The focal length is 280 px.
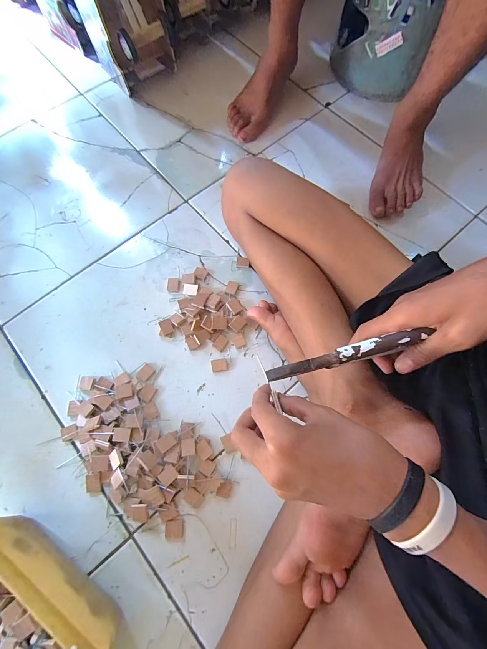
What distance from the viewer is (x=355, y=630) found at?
280 mm

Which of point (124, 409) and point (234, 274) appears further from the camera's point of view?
point (234, 274)

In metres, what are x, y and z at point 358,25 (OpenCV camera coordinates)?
(0.228, -0.594, 0.565)

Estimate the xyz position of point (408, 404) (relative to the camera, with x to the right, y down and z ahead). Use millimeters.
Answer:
(190, 92, 327)

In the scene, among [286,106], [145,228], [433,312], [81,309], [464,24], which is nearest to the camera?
[433,312]

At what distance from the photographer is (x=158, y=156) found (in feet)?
1.981

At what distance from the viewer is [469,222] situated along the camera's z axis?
544 mm

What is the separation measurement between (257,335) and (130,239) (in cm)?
30.5

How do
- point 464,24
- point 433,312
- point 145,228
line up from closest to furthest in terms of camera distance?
point 433,312 → point 464,24 → point 145,228

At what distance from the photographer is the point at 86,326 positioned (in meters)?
0.482

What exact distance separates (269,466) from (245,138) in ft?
2.083

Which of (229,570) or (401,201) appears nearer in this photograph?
(229,570)

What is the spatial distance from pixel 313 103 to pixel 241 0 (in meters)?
0.325

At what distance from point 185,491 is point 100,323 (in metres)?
0.300

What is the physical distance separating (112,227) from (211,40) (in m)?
0.562

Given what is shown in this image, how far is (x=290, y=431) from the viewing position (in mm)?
212

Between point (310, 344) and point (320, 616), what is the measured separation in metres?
0.288

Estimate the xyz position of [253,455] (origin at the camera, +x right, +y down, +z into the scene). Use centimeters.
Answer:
(0.8, 10.5, 22.8)

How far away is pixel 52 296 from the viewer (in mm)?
499

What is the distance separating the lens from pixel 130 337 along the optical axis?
18.77 inches

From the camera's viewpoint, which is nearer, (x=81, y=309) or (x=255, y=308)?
(x=255, y=308)

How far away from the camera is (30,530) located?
36.4 centimetres

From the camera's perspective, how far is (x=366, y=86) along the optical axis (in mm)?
630
